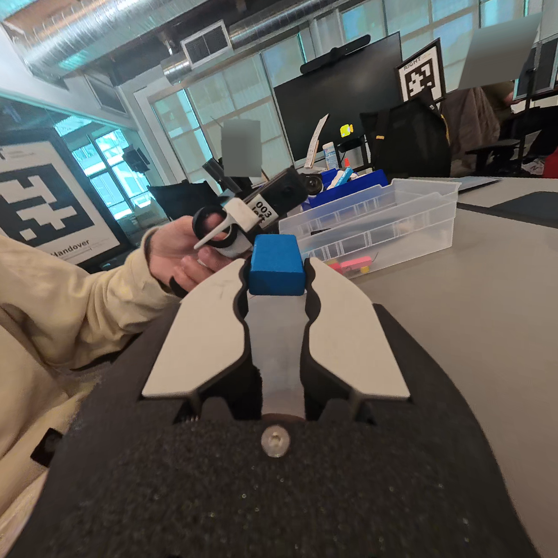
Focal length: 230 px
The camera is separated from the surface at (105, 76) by 12 feet.
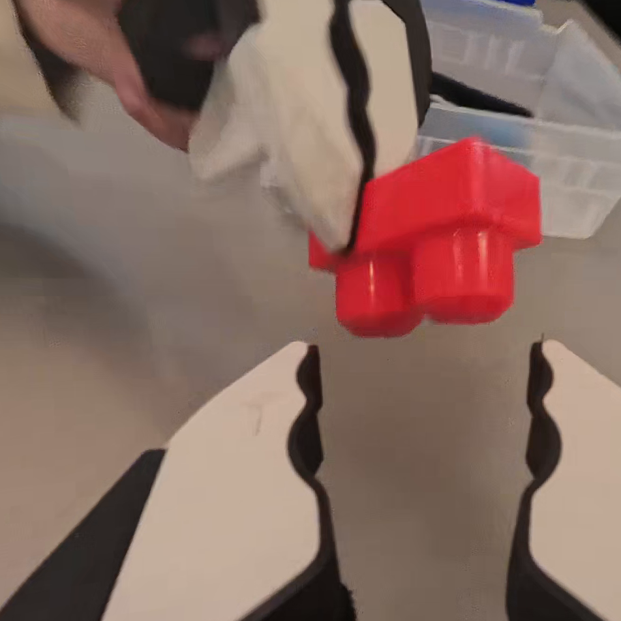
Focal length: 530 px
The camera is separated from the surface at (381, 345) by 1 foot.
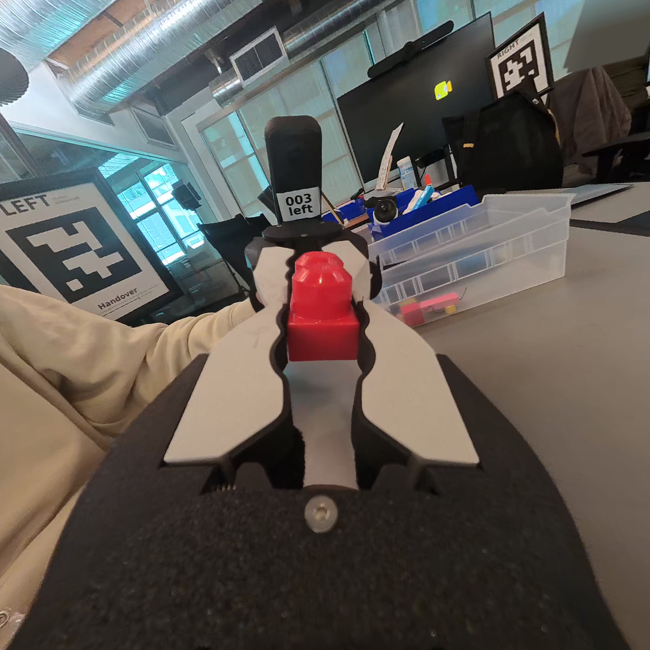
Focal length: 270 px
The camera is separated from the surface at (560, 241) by 1 foot.
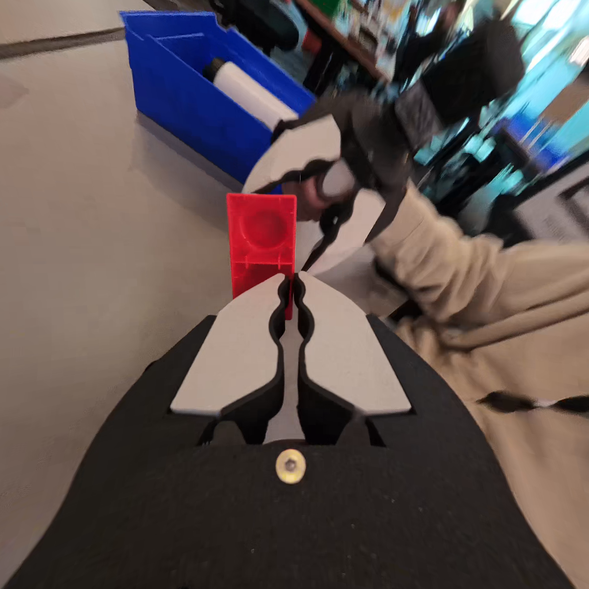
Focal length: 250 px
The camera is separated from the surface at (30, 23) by 1 foot.
